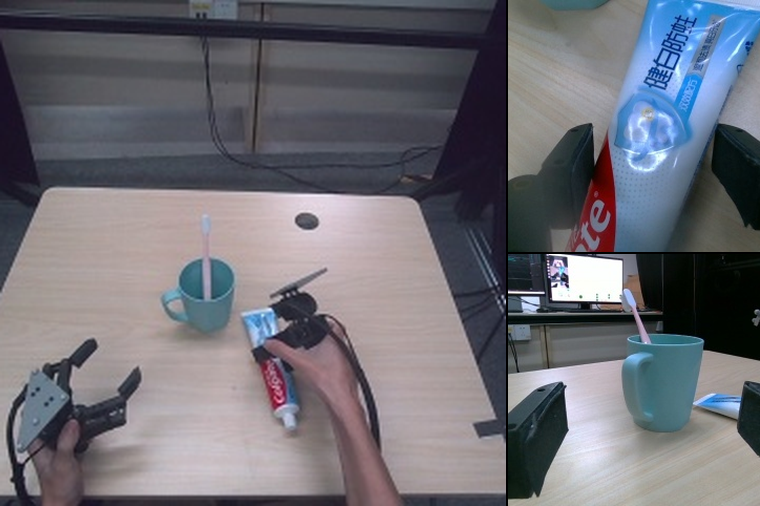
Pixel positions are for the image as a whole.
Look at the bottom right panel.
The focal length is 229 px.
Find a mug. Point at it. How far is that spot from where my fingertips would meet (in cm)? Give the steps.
Where the fingertips would meet: pixel (649, 395), depth ≈ 11.4 cm
Mug: pixel (665, 380), depth ≈ 23.2 cm
Ahead = object depth - fingertip depth = 23.2 - 11.4 = 11.8 cm
Right of the fingertips ≈ 2.6 cm
Down from the fingertips ≈ -0.7 cm
Distance = √(ahead² + right² + down²) = √(11.8² + 2.6² + (-0.7)²) = 12.1 cm
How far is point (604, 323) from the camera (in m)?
1.624
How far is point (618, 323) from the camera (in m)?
1.684
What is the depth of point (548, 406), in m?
0.082
